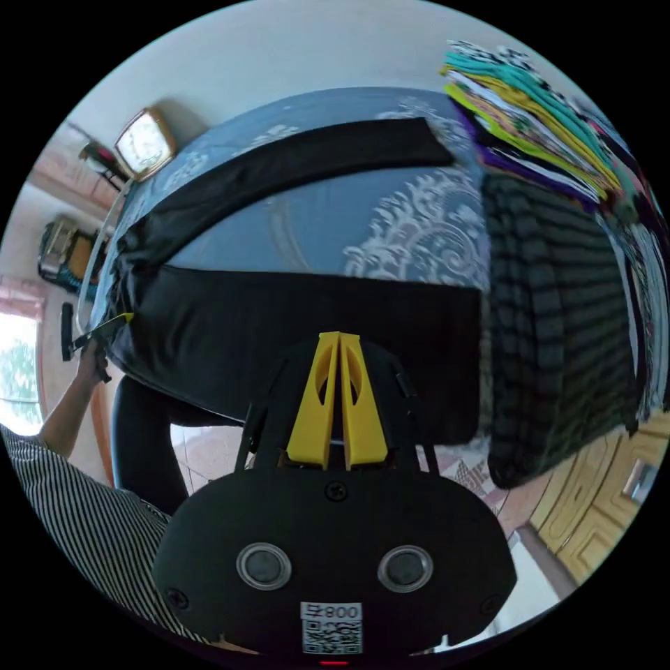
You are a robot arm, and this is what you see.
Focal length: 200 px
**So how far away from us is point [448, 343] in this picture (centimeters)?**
19.7 cm

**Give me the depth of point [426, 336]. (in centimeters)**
20.3 cm

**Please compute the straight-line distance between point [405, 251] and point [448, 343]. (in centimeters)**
12.4 cm

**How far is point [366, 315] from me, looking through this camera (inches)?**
8.6 in

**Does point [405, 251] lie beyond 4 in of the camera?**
yes

